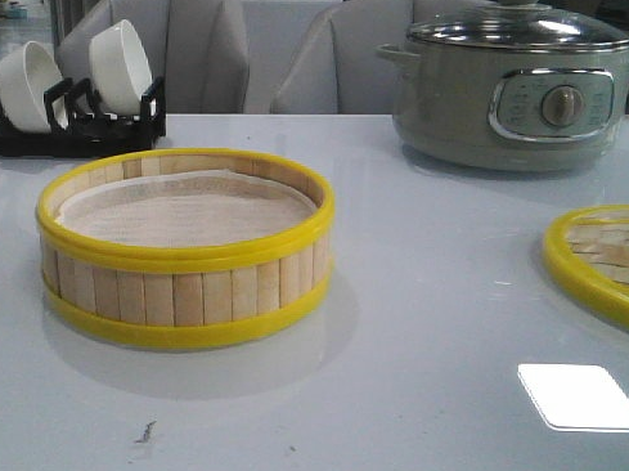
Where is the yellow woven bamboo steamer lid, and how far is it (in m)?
(594, 252), 0.471 m
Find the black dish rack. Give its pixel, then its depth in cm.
(71, 131), 75.7 cm
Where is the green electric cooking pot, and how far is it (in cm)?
(552, 107), 62.4 cm
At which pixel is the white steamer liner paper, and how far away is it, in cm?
(182, 209), 54.6 cm
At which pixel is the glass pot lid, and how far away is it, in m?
(520, 17), 0.698 m
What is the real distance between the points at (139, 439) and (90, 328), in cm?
10.2
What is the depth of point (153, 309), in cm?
39.1
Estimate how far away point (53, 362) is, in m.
0.395
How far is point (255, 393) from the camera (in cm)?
36.8
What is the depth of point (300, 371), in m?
0.387
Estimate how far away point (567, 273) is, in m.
0.456
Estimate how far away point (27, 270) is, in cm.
50.6
